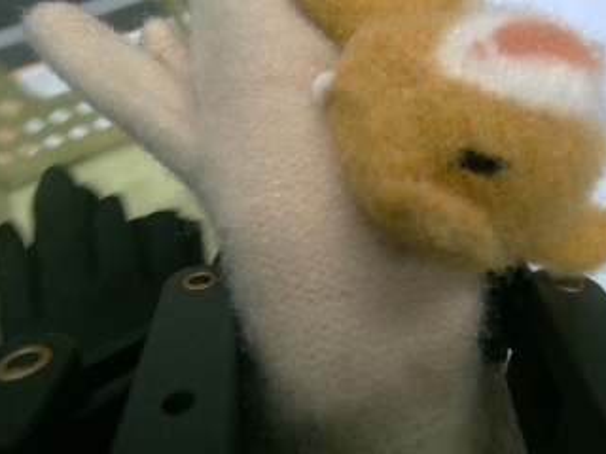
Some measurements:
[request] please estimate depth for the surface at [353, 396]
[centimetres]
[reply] 6.4 cm.
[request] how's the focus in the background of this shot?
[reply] soft and blurry
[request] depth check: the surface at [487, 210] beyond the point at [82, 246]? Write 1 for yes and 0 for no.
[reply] 0
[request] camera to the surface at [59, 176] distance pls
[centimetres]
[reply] 23.1 cm.
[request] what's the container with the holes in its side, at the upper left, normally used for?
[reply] It's normally used for holding and carrying loose items.
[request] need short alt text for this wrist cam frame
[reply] Fuzzy glove with a plush animal head, close up
